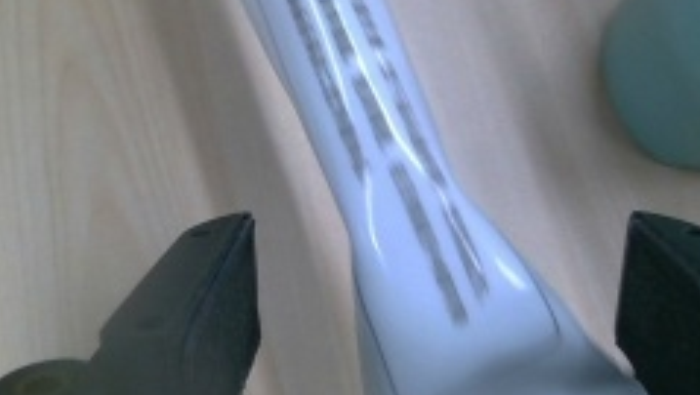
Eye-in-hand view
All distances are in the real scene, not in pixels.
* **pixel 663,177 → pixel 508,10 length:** 2.8 inches
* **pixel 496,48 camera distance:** 7.8 inches
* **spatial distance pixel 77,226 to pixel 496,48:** 5.3 inches
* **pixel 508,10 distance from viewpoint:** 7.9 inches
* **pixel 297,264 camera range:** 7.2 inches
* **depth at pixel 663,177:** 7.6 inches
